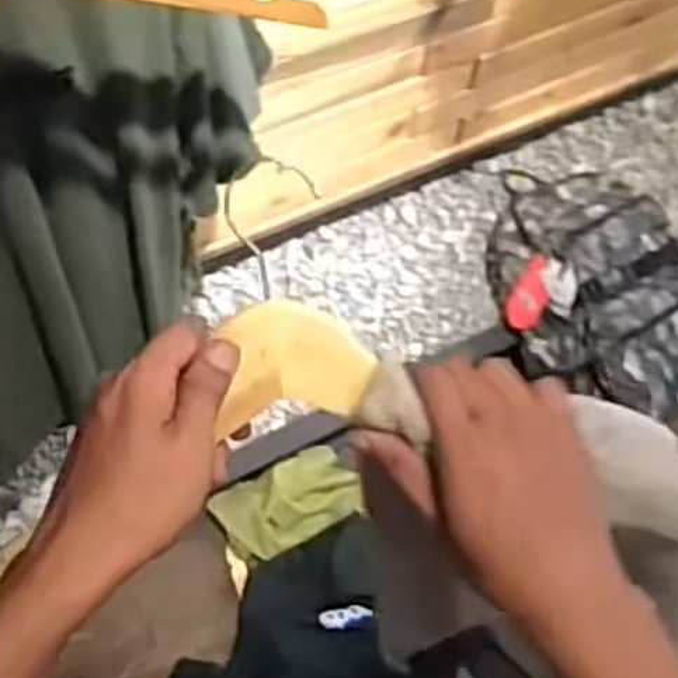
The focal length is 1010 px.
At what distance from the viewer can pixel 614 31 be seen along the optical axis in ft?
6.097

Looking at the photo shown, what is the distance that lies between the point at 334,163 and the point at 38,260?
77.5 cm

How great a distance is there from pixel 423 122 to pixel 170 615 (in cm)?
90.7

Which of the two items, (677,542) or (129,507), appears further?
(677,542)

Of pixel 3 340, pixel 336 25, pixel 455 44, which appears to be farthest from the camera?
pixel 455 44

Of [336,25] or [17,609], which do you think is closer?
[17,609]

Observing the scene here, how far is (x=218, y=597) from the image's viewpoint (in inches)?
60.81

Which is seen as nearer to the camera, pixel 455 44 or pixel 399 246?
pixel 455 44

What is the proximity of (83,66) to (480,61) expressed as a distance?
94.3cm

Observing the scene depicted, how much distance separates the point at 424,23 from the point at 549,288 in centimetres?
45.1

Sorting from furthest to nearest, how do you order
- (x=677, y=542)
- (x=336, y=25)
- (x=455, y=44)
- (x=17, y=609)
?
(x=455, y=44)
(x=336, y=25)
(x=677, y=542)
(x=17, y=609)

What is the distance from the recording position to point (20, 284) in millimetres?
1051

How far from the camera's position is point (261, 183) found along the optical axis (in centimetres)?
163.4

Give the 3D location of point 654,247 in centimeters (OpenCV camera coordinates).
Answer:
(49.1, -14.2, 160.2)

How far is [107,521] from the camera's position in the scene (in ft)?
1.447

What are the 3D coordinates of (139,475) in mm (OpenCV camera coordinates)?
(-88, 60, 446)

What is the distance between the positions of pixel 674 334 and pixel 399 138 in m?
0.557

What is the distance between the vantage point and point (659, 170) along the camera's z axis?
1917mm

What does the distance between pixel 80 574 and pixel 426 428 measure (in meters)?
0.177

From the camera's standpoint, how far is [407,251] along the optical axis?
5.902ft

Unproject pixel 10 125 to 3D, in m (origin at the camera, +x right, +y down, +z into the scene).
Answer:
(-0.297, -0.193, 0.904)

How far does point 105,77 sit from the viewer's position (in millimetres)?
919

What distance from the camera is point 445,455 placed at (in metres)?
0.488
